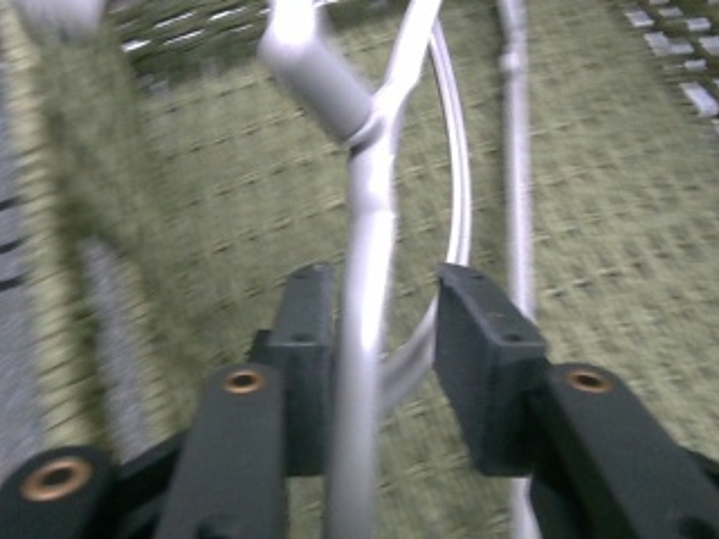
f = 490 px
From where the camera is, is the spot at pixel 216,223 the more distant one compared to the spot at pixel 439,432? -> Yep.
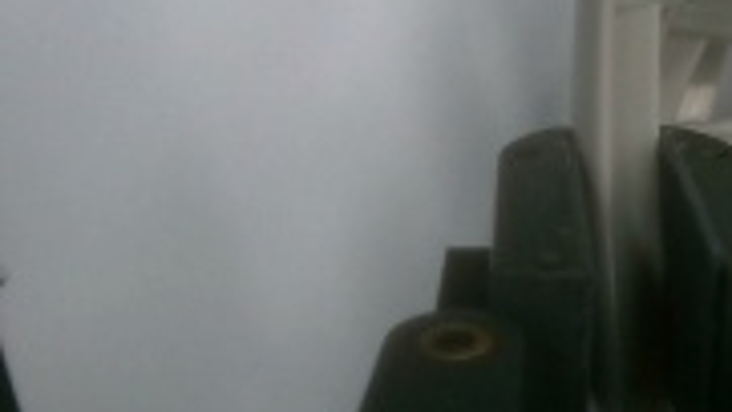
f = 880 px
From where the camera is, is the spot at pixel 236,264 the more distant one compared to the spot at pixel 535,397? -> Yep.
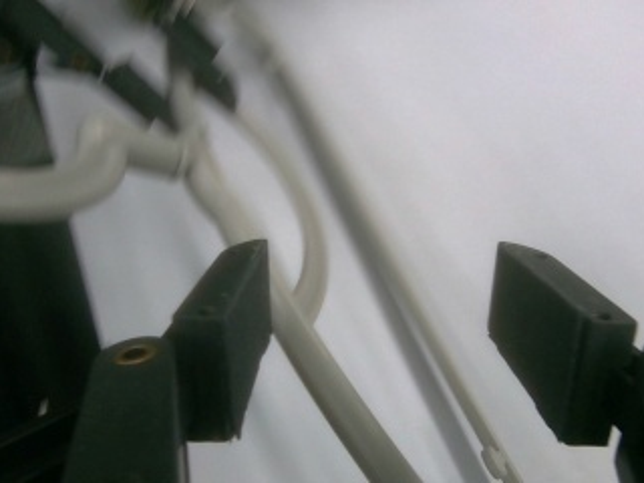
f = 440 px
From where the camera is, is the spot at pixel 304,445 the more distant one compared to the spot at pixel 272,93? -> Nope.
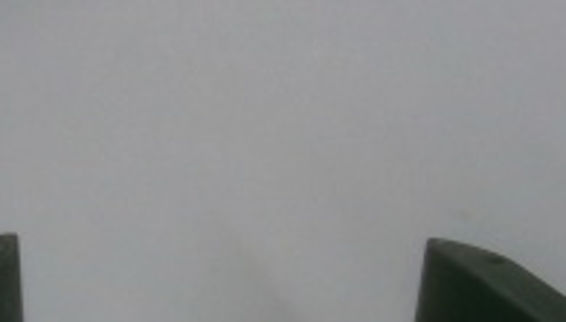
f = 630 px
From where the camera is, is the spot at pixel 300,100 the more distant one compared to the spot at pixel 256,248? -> Yep.
